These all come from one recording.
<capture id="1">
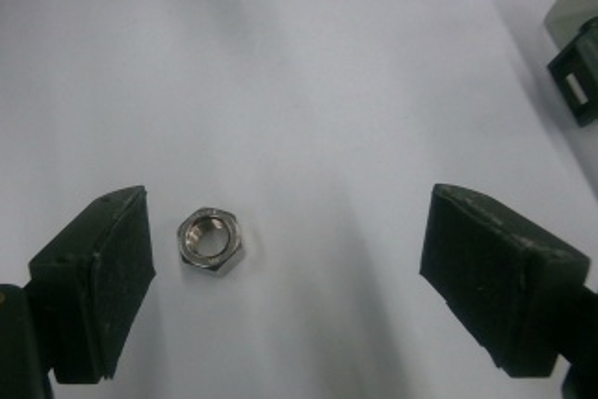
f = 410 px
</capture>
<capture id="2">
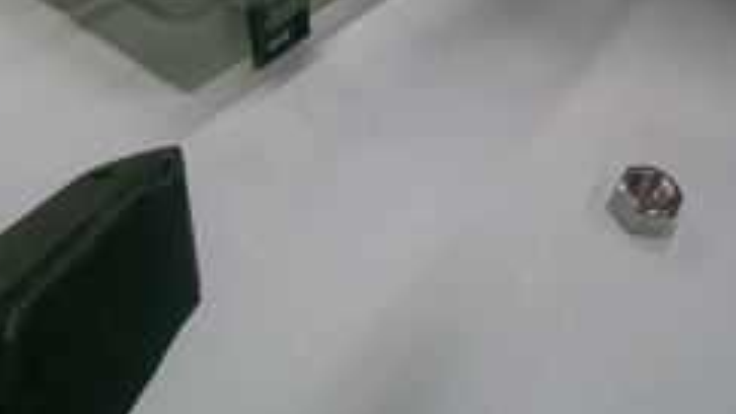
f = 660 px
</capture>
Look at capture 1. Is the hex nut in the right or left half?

left

